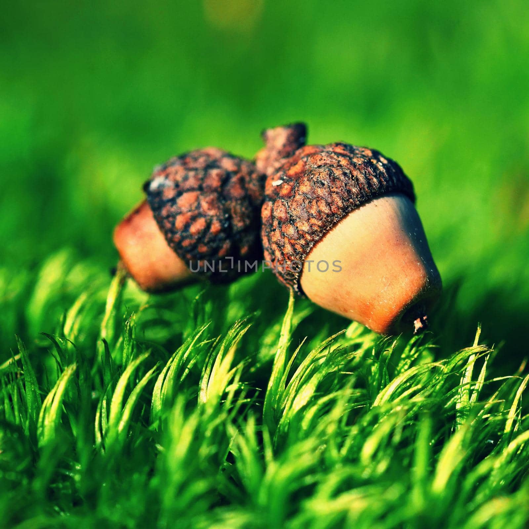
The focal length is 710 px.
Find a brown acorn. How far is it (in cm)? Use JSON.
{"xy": [350, 235], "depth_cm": 6.5}
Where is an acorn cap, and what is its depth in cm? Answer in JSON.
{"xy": [320, 200], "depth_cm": 6.5}
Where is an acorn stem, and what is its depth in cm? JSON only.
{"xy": [280, 146], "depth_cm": 7.4}
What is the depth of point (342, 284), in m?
0.065
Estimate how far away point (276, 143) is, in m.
0.074
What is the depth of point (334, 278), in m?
0.065
